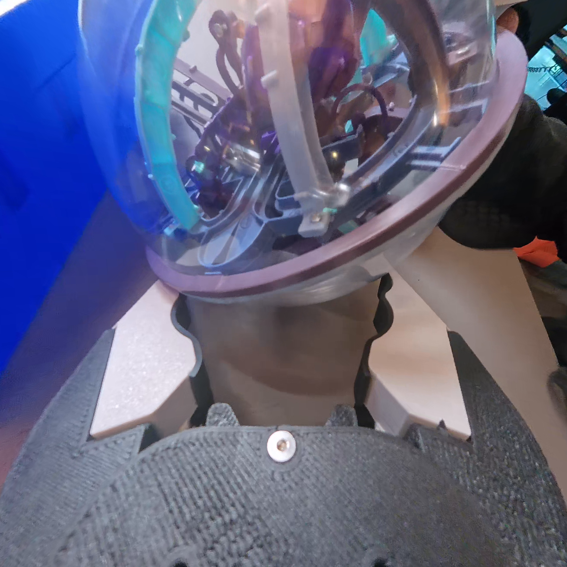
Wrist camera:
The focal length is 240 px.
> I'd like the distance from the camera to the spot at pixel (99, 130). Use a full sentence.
Measured from the camera, the spot at pixel (99, 130) is 8.3 centimetres away.
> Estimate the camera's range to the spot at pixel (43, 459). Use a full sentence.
The spot at pixel (43, 459) appears at a camera distance of 5.1 centimetres.
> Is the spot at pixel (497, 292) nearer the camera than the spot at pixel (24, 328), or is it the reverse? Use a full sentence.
Between the spot at pixel (497, 292) and the spot at pixel (24, 328), the one that comes first in depth is the spot at pixel (24, 328).
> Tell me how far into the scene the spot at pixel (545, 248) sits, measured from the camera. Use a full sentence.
From the lens, the spot at pixel (545, 248) is about 156.3 centimetres away.
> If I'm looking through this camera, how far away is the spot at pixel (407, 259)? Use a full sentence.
The estimated depth of the spot at pixel (407, 259) from the camera is 23.0 centimetres.
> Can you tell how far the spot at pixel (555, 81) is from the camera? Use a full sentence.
The estimated depth of the spot at pixel (555, 81) from the camera is 280.4 centimetres.
